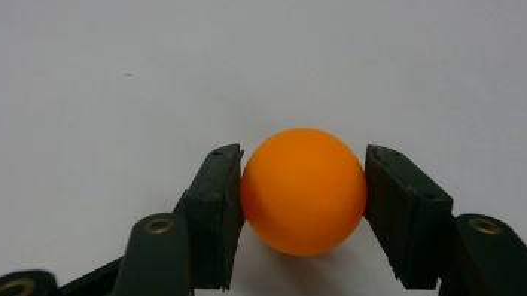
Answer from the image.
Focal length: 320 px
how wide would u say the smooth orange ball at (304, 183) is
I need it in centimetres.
3.4

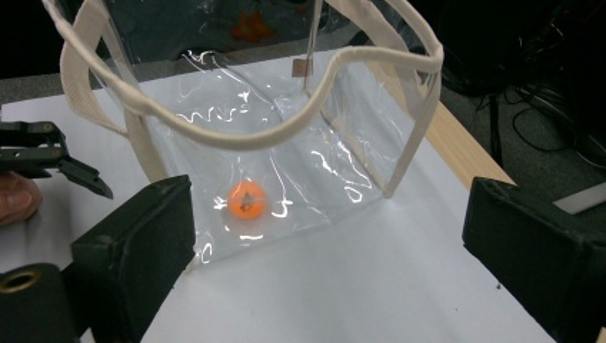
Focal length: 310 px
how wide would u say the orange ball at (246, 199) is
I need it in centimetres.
3.8

